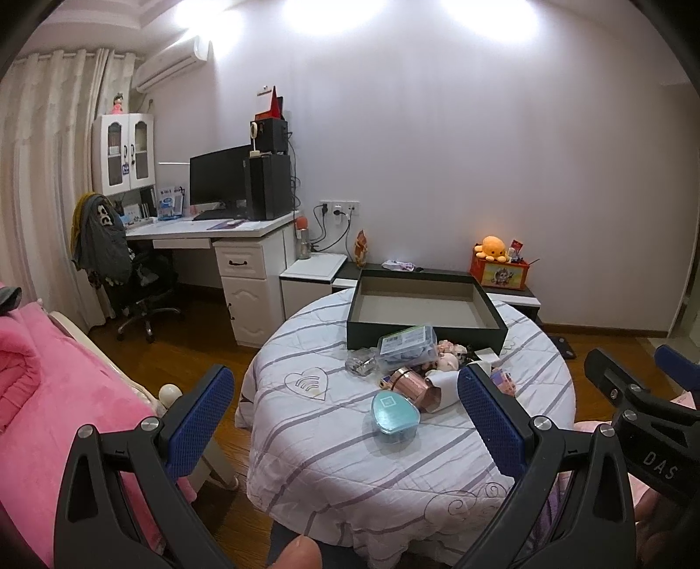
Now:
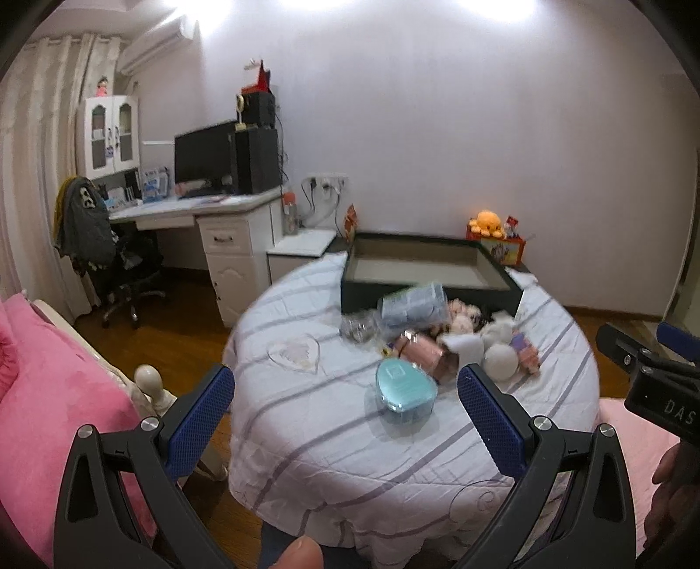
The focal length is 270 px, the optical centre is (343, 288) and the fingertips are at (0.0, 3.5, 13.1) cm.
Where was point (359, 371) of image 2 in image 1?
[360, 399]
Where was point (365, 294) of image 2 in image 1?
[368, 331]
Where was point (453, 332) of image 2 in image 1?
[440, 369]
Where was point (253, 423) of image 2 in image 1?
[271, 439]
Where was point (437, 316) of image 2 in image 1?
[426, 356]
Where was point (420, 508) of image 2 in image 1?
[403, 509]
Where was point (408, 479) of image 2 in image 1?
[393, 485]
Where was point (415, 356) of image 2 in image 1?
[406, 389]
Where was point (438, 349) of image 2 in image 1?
[424, 384]
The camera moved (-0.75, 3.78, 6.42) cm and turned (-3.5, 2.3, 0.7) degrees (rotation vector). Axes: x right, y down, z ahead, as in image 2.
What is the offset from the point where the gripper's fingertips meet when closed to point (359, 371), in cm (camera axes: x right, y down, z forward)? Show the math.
In image 1: (360, 399)
Lens distortion: small
Without the rotation = (360, 399) rotated by (3.5, -2.3, -0.7) degrees = (350, 380)
Parallax in x = 350 - 359 = -9 px, too small to triangulate
Estimated depth: about 29.0 cm
Right of the camera: about 1.9 cm
Down from the camera: about 9.2 cm
Offset = (right, down, depth) - fingertips = (1.9, 9.2, 29.0) - (0.0, 3.5, 13.1) = (1.9, 5.7, 15.9) cm
Between the fingers? no
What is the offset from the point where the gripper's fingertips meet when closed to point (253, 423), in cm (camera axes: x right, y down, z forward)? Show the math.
In image 1: (271, 439)
Lens distortion: too large to triangulate
Estimated depth: about 24.7 cm
Right of the camera: about -9.5 cm
Down from the camera: about 14.2 cm
Offset = (right, down, depth) - fingertips = (-9.5, 14.2, 24.7) - (0.0, 3.5, 13.1) = (-9.5, 10.7, 11.6) cm
Between the fingers? no
